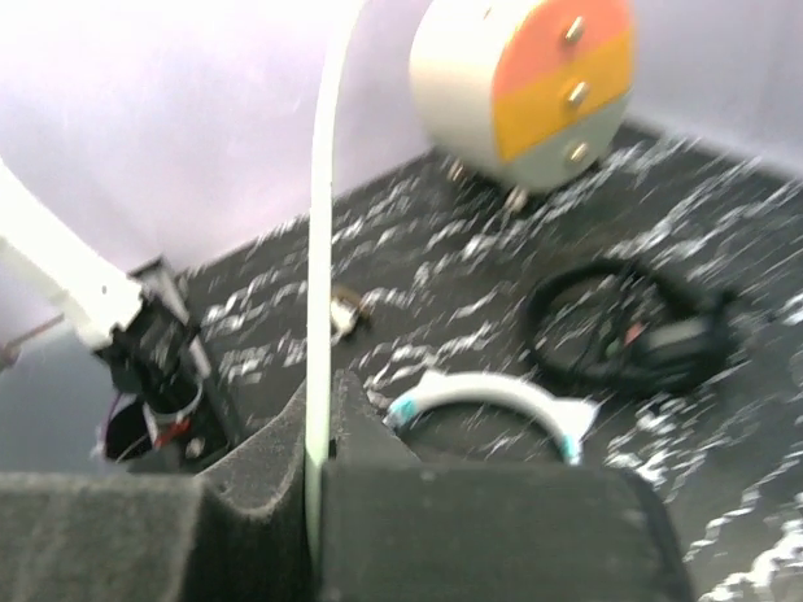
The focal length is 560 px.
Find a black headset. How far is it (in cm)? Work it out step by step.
Position in the image: (655, 360)
Opposite edges: (524, 310), (738, 344)
Size in the image = √((738 - 524)² + (344 - 310)²) = 217 px
Actual size ≈ 19.3 cm
Distance from the camera = focal length · actual size / size in the image = 560 · 19.3 / 217 = 49.8 cm
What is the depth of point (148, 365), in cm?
55.0
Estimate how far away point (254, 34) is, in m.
0.765
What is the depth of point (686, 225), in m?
0.654
